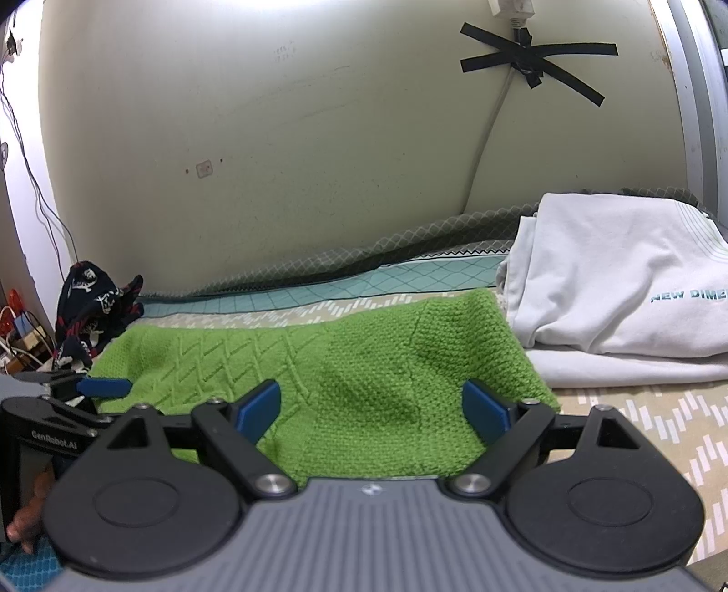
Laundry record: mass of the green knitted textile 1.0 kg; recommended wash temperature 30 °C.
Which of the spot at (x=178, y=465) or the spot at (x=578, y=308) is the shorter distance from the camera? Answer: spot at (x=178, y=465)
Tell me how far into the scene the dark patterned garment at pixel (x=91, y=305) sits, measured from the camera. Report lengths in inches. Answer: 14.9
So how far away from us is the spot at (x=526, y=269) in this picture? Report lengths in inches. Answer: 8.4
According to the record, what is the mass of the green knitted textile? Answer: 1.0 kg
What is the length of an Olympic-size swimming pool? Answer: An Olympic-size swimming pool is 50 metres long.
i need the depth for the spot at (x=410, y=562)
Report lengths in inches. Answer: 1.5
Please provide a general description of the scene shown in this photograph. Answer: A green knitted textile lies in the centre of a surface covered with patterned cloth, with folded white fabric to its right and a dark cloth bearing a skull design to its left. Behind them is a pale wall with strips of black tape stuck to it near a cable. A dark gripper with blue-tipped fingers occupies the foreground, and part of a hand is visible at the left edge.
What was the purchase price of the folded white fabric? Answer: The photograph does not show this.
